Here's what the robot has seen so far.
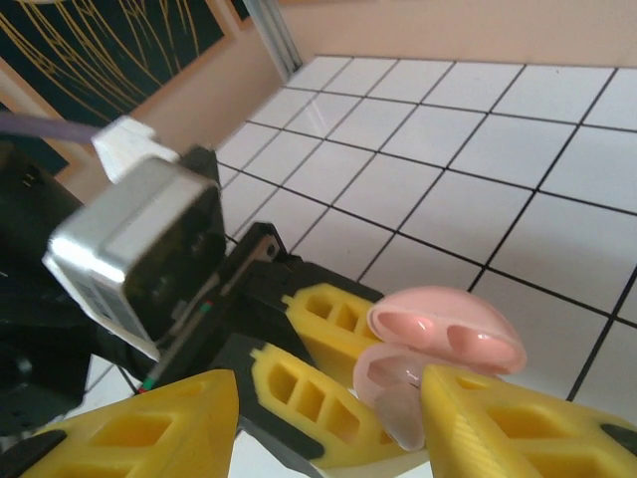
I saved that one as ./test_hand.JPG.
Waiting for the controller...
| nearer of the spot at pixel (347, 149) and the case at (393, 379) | The case at (393, 379). |
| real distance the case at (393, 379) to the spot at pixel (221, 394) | 58 mm. |
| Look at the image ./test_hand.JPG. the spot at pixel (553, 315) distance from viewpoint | 307 mm. |
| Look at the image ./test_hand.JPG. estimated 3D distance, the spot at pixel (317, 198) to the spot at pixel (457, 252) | 197 mm. |
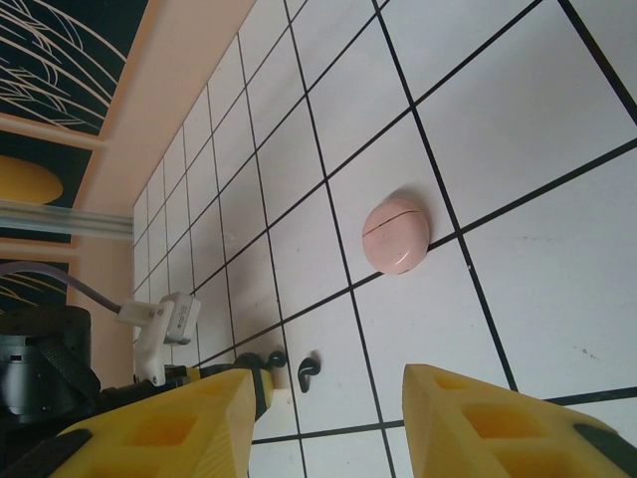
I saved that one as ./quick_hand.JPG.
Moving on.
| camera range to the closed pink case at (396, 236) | 251 mm. |
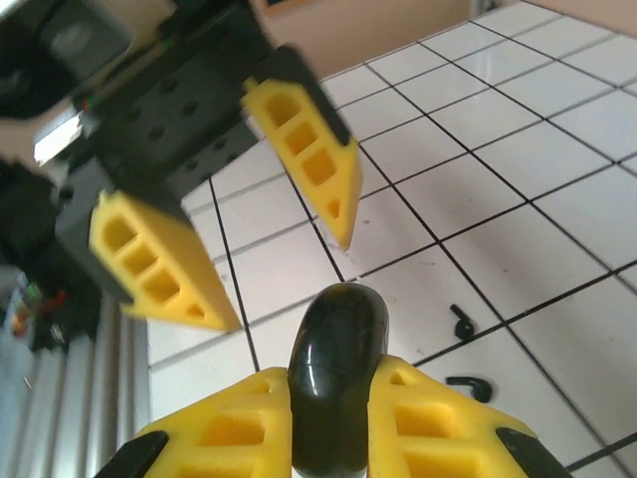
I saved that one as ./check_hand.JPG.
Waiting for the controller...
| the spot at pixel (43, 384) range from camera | 378 mm. |
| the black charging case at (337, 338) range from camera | 83 mm. |
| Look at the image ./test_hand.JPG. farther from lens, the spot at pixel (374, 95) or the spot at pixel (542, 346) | The spot at pixel (374, 95). |
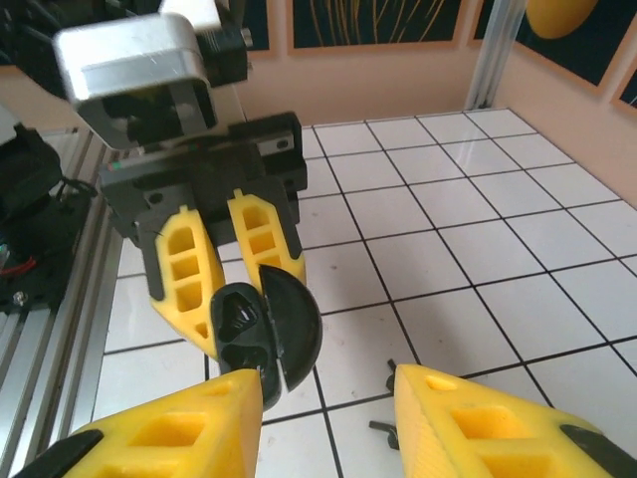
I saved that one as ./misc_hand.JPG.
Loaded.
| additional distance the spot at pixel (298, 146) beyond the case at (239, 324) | 53 mm. |
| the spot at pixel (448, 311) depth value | 425 mm. |
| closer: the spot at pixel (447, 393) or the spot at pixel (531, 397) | The spot at pixel (447, 393). |
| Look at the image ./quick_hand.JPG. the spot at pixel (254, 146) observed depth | 456 mm. |
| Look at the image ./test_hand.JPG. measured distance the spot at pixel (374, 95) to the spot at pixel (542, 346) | 433 mm. |
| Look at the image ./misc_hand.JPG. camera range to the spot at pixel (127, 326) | 405 mm. |
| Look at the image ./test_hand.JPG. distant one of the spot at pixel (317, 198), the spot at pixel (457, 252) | The spot at pixel (317, 198). |
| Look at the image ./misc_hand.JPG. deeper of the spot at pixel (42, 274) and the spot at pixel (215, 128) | The spot at pixel (42, 274). |
